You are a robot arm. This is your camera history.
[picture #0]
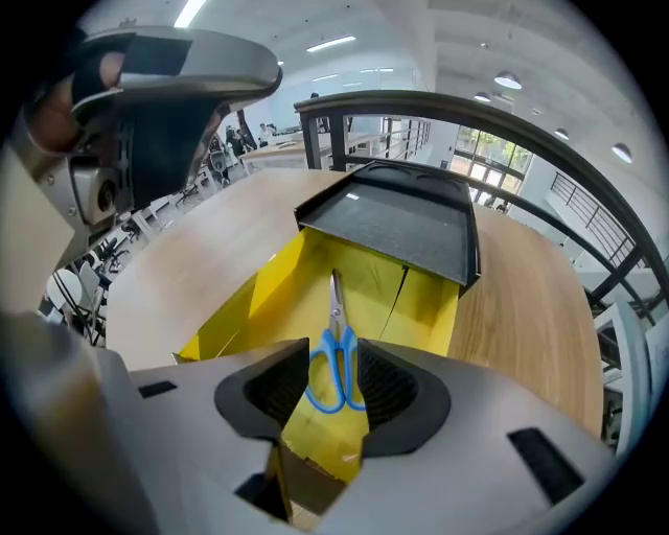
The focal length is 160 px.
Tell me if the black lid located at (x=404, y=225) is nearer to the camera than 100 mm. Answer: no
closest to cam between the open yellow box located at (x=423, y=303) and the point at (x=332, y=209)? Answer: The nearer one is the open yellow box located at (x=423, y=303).
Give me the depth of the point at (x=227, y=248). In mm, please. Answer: I'd estimate 266 mm.
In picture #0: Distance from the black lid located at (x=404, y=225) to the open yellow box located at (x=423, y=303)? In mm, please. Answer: Best guess: 94 mm.
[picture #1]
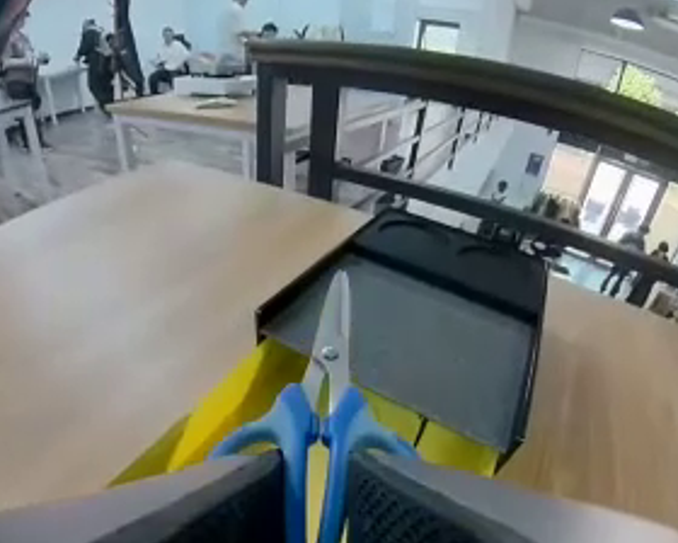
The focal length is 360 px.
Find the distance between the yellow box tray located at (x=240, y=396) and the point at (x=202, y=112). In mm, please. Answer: About 1191 mm, straight-line.
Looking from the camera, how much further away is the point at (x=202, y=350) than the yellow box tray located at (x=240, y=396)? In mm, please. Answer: It's 66 mm deeper.
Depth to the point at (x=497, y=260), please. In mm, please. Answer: About 366 mm from the camera.
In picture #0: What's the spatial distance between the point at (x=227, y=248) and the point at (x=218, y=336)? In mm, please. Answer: I get 184 mm.
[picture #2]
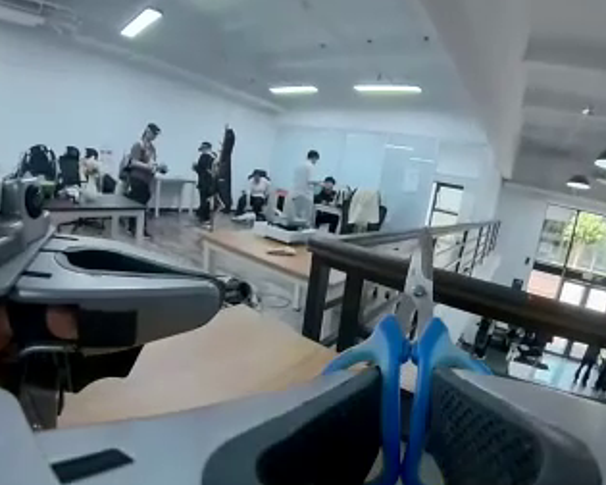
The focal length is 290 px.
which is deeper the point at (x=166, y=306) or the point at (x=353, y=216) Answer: The point at (x=353, y=216), by depth.
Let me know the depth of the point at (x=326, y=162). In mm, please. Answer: 5987 mm or so.
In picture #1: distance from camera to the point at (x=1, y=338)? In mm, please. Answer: Looks like 290 mm.
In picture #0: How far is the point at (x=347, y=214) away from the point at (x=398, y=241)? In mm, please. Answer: That's roughly 72 mm.
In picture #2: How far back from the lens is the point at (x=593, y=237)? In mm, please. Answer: Estimated at 4075 mm.
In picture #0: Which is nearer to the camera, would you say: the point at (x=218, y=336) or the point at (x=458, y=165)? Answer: It looks like the point at (x=218, y=336) is nearer.
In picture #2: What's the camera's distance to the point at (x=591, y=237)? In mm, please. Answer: Roughly 4104 mm from the viewpoint.
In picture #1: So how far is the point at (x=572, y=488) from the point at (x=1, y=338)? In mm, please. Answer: I get 549 mm.
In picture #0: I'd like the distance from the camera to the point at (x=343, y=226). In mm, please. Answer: Maybe 177 mm.
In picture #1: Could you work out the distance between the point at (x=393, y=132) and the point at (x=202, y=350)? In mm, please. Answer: I get 1665 mm.
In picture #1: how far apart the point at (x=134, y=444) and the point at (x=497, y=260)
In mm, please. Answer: About 370 mm, straight-line.
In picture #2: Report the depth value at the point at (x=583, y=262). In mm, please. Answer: The depth is 4281 mm.
